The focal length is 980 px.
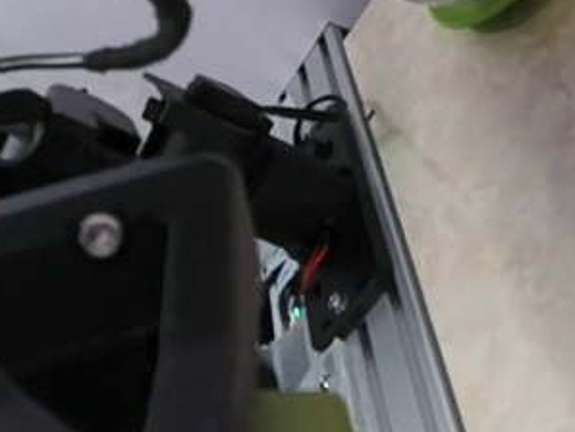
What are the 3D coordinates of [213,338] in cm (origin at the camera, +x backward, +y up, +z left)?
(-11.7, -1.5, 0.9)

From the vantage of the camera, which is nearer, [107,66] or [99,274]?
[99,274]

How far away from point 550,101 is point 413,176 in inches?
4.52

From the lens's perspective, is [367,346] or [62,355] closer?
[62,355]

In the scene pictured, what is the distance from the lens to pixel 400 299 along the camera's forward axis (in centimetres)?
52.9

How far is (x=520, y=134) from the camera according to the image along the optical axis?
0.483 m

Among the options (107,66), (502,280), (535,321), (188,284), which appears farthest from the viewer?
(107,66)

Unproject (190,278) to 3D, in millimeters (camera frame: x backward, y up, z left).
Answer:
(-128, -8, 13)

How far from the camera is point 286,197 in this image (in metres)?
0.585

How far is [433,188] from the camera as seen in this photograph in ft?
1.772

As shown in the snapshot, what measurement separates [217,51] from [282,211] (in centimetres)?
26.4

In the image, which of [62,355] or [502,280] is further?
[502,280]

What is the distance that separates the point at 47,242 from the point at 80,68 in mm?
393

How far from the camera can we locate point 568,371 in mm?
383

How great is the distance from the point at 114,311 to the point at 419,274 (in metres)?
0.386

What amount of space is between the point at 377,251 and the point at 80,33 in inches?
13.91

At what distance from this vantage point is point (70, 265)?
0.144 metres

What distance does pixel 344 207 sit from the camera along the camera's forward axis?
59.9 centimetres

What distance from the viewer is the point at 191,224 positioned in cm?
13.9

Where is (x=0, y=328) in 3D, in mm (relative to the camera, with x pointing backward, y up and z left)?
(-137, -16, 41)

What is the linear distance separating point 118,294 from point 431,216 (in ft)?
1.309

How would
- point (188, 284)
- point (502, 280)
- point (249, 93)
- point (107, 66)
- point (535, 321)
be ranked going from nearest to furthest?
point (188, 284) < point (535, 321) < point (502, 280) < point (107, 66) < point (249, 93)

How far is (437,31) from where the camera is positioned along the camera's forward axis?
61.1 cm
